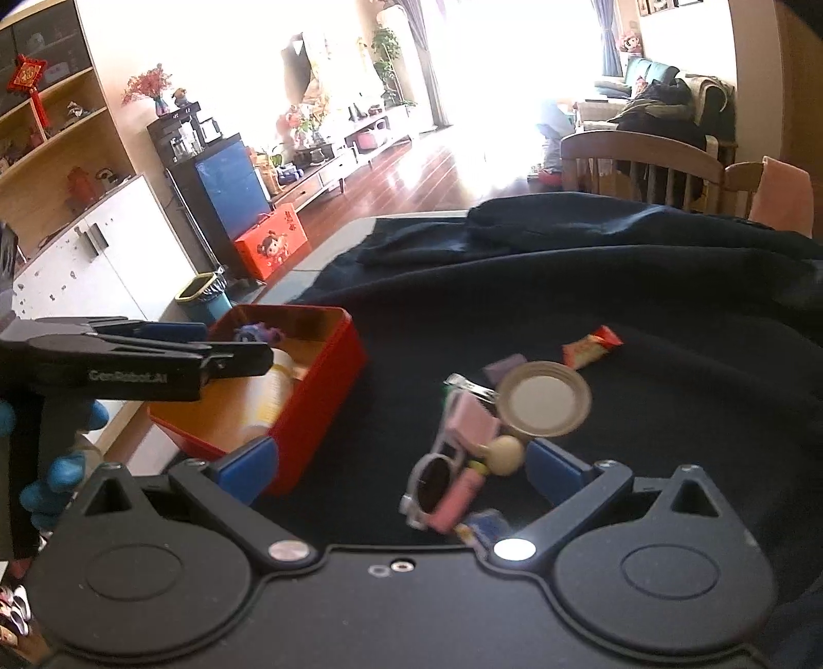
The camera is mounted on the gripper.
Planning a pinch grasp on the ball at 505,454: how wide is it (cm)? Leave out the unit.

3.2

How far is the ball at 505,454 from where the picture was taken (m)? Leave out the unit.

0.267

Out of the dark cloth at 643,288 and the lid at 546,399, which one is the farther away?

dark cloth

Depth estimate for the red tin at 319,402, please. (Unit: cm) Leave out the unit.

33.8

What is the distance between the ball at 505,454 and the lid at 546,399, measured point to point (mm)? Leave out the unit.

61

